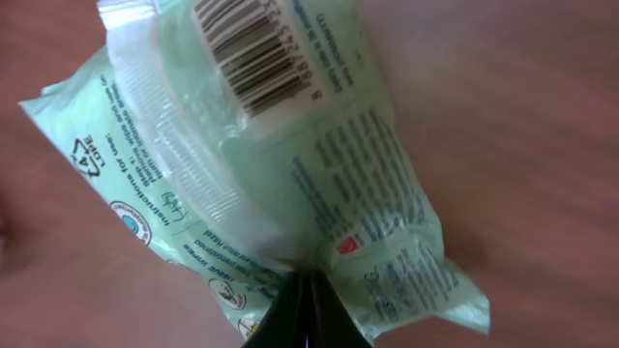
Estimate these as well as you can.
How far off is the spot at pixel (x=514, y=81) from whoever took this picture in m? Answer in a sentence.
It's about 0.096 m away.

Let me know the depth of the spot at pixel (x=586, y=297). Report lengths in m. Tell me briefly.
About 0.113 m from the camera.

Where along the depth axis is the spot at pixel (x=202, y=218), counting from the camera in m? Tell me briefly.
Approximately 0.095 m.

